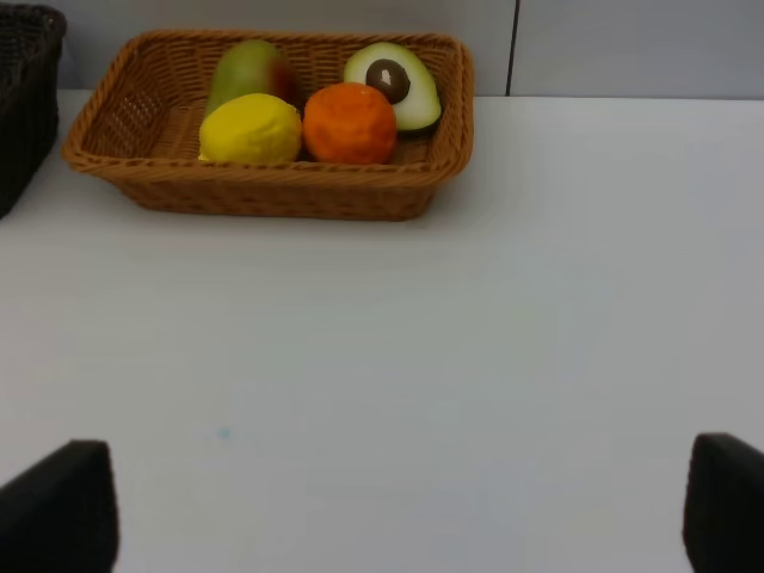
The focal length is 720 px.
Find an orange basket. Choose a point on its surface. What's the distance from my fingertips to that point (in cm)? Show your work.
Where the fingertips would meet: at (409, 475), depth ≈ 12.0 cm
Orange basket: at (276, 184), depth ≈ 50.3 cm
Ahead = object depth − fingertip depth = 50.3 − 12.0 = 38.3 cm
Right of the fingertips ≈ -7.8 cm
Down from the fingertips ≈ -10.5 cm
Distance = √(ahead² + right² + down²) = √(38.3² + (-7.8)² + (-10.5)²) = 40.5 cm
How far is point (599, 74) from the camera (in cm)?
64.2
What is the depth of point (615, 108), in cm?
65.4
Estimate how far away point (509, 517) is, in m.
0.395
